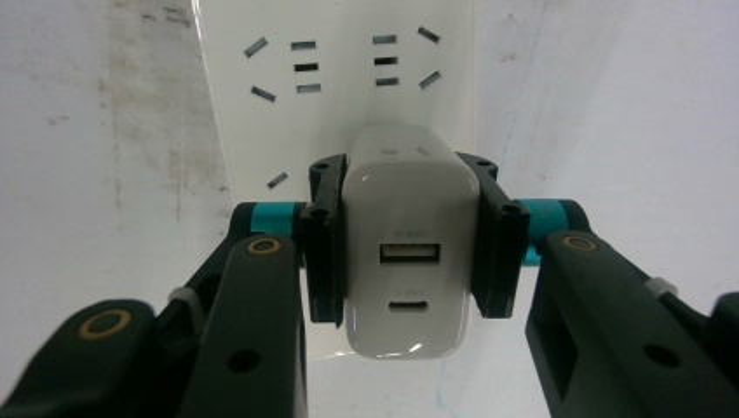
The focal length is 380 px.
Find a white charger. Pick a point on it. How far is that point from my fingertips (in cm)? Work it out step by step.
Where the fingertips would meet: pixel (398, 230), depth ≈ 11.2 cm
White charger: pixel (412, 187), depth ≈ 7.0 cm
Ahead = object depth - fingertip depth = 7.0 - 11.2 = -4.2 cm
Right of the fingertips ≈ -0.1 cm
Down from the fingertips ≈ -1.0 cm
Distance = √(ahead² + right² + down²) = √((-4.2)² + (-0.1)² + (-1.0)²) = 4.3 cm
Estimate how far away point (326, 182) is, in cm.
7.9
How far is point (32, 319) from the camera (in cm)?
16.4
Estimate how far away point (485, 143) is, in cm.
16.6
